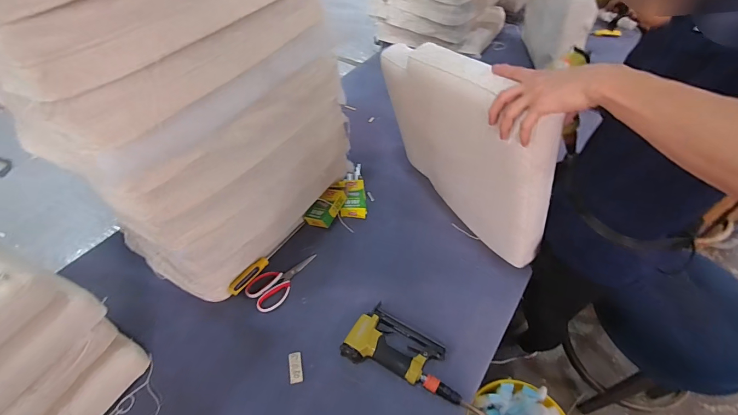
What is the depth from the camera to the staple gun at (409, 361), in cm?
75.0
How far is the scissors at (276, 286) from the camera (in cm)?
86.9
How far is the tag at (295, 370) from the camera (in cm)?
73.8
